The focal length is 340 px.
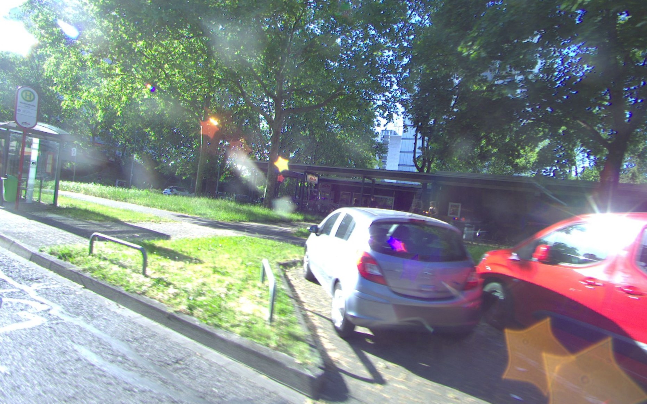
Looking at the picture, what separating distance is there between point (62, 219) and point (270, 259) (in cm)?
643

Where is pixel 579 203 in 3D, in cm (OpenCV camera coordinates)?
(1436, 7, 1919)

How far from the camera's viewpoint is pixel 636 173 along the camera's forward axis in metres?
30.5

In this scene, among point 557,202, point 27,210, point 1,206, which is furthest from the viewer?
point 557,202

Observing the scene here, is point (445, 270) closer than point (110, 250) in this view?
Yes

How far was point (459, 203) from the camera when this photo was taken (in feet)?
72.6

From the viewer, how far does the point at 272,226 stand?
14423mm

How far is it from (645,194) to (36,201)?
26.4 metres

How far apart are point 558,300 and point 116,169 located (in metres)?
57.2

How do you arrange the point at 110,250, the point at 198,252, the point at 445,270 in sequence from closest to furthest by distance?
the point at 445,270 < the point at 110,250 < the point at 198,252

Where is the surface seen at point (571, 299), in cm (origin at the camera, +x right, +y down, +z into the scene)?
(277, 104, 379)

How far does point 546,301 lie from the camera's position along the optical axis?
413 cm

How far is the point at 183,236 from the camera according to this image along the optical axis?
9.20 metres

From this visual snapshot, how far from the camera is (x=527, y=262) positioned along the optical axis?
4514 millimetres

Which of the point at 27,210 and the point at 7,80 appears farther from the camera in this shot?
the point at 7,80

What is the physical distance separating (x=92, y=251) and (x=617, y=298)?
283 inches

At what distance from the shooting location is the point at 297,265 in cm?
750

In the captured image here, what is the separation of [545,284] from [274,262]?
4746 millimetres

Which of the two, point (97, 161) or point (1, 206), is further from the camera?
point (97, 161)

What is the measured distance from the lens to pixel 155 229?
377 inches

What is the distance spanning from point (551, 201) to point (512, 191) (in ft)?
6.77

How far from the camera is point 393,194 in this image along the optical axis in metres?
33.2

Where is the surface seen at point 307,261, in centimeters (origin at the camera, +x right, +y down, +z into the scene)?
(-30, 107, 635)
